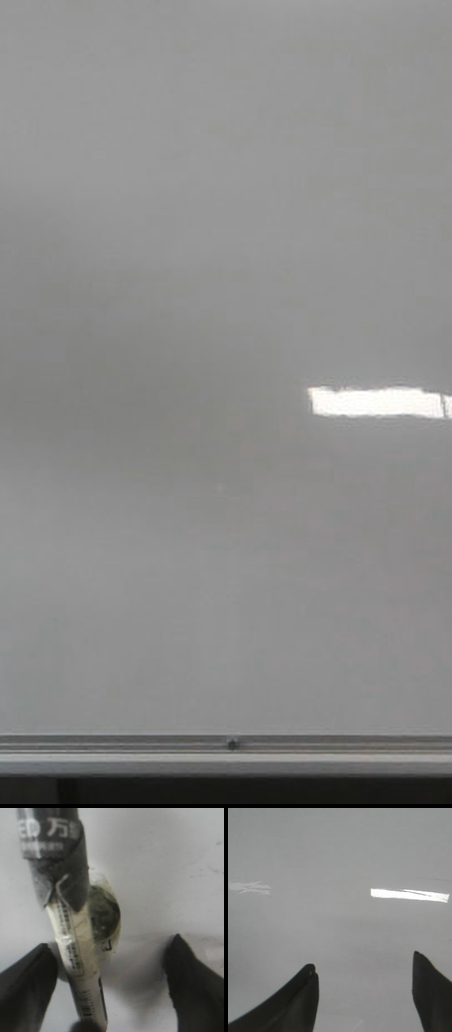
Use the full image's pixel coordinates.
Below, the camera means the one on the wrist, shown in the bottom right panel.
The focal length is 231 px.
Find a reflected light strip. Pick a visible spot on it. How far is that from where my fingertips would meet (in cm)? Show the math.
Where the fingertips would meet: pixel (367, 979), depth ≈ 11.7 cm
Reflected light strip: pixel (409, 895), depth ≈ 39.1 cm
Forward = object depth − fingertip depth = 39.1 − 11.7 = 27.4 cm
Right of the fingertips ≈ 7.8 cm
Down from the fingertips ≈ -6.6 cm
Distance = √(forward² + right² + down²) = √(27.4² + 7.8² + (-6.6)²) = 29.2 cm
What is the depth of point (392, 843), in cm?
39.1
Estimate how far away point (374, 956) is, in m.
0.401
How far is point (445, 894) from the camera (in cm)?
38.4
